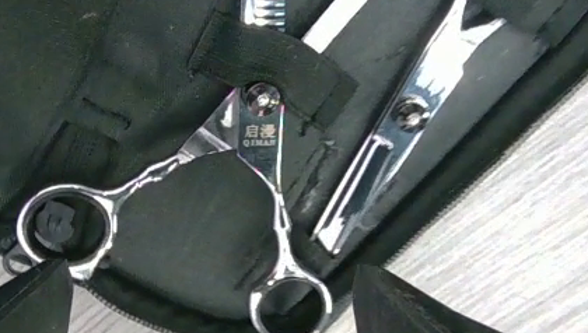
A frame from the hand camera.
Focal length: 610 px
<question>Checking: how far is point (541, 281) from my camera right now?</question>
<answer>8.5 in</answer>
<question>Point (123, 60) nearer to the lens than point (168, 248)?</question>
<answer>yes</answer>
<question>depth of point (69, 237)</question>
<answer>6.6 in</answer>
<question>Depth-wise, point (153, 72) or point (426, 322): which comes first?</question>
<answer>point (426, 322)</answer>
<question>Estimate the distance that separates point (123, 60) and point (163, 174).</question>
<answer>1.3 in</answer>
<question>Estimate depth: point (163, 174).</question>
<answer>6.6 in</answer>
